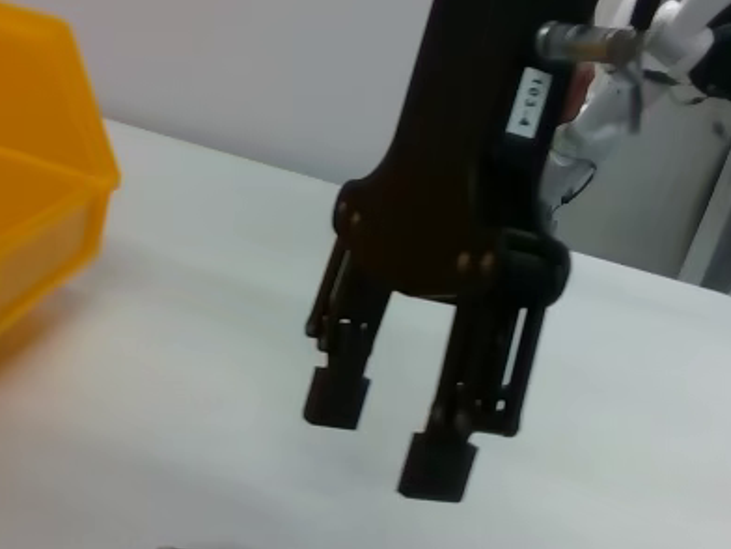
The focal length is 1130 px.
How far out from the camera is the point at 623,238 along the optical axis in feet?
7.190

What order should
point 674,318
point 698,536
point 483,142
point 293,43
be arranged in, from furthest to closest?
1. point 293,43
2. point 674,318
3. point 698,536
4. point 483,142

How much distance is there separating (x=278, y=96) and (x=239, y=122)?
0.035m

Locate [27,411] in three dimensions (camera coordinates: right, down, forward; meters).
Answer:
(-0.125, 0.051, 0.410)

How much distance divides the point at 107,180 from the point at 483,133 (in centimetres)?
23.7

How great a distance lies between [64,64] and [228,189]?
26.2 cm

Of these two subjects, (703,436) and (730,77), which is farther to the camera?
(730,77)

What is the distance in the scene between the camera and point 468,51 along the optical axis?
0.300m

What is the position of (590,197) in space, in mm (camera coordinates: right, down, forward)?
(418, -143, 2179)

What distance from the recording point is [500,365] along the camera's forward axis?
29.6 centimetres

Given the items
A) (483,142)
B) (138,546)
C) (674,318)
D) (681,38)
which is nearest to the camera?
(483,142)

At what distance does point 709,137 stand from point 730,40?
0.795 ft

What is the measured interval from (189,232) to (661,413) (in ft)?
0.883

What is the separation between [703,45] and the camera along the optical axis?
186.2 cm

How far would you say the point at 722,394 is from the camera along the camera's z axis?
23.91 inches

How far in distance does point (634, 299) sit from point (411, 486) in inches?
17.50

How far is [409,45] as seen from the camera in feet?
2.624

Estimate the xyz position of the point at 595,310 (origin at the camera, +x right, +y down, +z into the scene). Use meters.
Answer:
(0.135, 0.022, 0.684)

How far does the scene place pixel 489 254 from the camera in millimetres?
290

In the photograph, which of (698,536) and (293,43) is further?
(293,43)

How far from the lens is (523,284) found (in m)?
0.292

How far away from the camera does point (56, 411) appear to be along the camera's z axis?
0.416 metres

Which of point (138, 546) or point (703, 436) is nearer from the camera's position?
point (138, 546)
